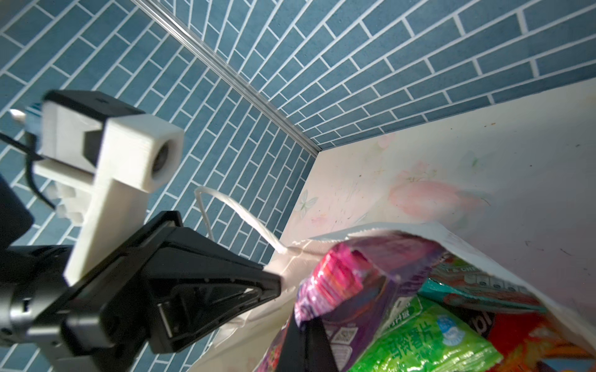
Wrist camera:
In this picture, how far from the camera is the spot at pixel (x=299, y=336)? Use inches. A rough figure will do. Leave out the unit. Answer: 3
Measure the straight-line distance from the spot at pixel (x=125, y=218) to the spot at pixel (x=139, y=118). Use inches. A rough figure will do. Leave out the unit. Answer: 2
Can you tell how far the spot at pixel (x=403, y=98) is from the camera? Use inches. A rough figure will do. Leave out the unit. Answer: 19
